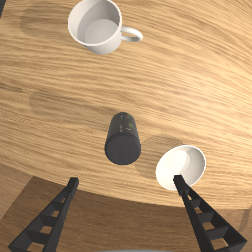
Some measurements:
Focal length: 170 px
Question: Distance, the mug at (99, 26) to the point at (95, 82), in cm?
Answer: Around 11.8 cm, point to point.

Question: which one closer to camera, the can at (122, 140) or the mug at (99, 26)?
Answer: The can is closest.

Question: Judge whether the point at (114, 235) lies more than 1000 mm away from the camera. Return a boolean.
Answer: False

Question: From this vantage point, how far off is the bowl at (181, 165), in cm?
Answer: The bowl at (181, 165) sits about 39.4 cm away.

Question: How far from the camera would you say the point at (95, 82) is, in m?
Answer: That's 0.337 m.

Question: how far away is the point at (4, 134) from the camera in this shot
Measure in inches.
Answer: Approximately 14.5 in.

